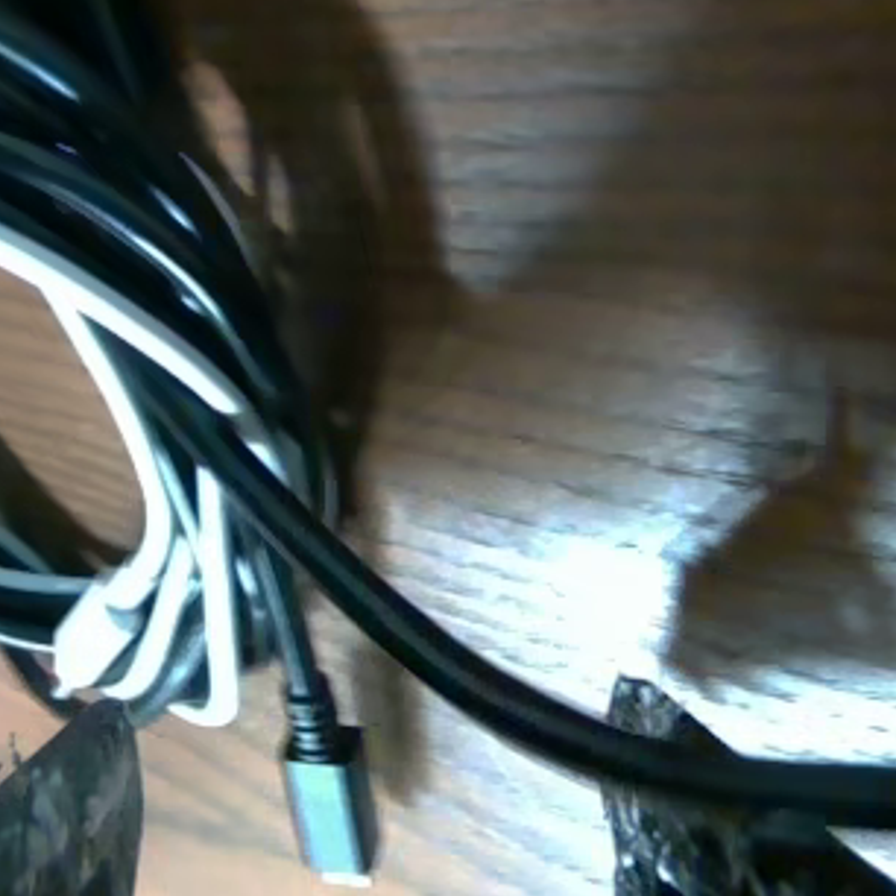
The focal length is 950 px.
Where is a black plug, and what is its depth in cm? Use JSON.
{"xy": [329, 771], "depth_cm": 12.9}
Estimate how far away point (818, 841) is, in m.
0.066
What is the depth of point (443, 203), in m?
0.095
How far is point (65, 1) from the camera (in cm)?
10.2
